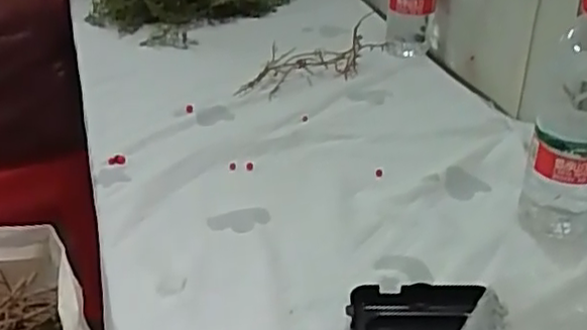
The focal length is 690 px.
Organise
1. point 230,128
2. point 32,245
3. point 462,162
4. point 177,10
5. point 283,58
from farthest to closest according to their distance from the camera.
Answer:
point 177,10 > point 283,58 > point 230,128 > point 462,162 > point 32,245

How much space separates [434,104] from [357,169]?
0.573 ft

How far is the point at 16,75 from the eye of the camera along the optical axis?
1.142 m

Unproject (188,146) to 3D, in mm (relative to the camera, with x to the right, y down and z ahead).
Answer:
(-115, -20, 748)

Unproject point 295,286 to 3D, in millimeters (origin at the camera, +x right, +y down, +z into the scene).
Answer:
(1, 96, 544)

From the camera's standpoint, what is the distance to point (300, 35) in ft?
3.421

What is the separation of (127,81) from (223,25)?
0.195 meters

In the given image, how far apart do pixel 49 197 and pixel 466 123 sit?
826 mm

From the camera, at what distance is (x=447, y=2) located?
915 millimetres

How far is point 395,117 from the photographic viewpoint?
2.581 feet

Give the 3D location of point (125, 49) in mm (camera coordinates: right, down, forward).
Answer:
(-251, -172, 1023)

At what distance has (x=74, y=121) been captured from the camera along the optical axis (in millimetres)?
1213

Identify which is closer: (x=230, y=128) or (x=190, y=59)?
(x=230, y=128)

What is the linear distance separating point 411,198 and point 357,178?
0.058 m

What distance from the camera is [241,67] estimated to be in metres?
0.904

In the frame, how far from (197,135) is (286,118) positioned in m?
0.104

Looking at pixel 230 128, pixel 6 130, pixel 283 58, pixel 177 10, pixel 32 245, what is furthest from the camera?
pixel 6 130

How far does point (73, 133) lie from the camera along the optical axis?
1221 millimetres

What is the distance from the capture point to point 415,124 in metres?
0.763

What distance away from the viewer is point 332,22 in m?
1.067

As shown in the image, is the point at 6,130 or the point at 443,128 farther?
the point at 6,130

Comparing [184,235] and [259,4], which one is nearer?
[184,235]

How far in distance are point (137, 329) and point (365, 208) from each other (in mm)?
238
